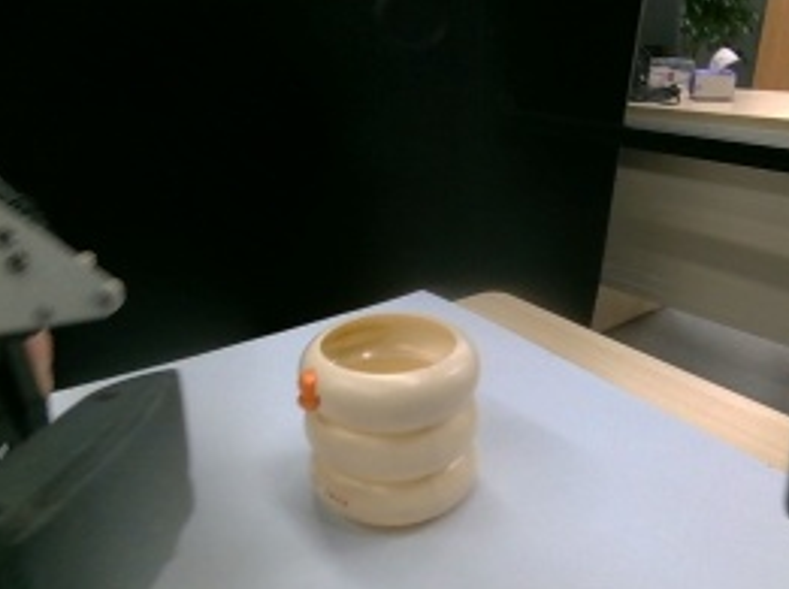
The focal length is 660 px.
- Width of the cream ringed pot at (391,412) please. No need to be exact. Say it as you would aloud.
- nine centimetres
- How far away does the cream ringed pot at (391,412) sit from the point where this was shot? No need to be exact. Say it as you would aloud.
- thirty-three centimetres
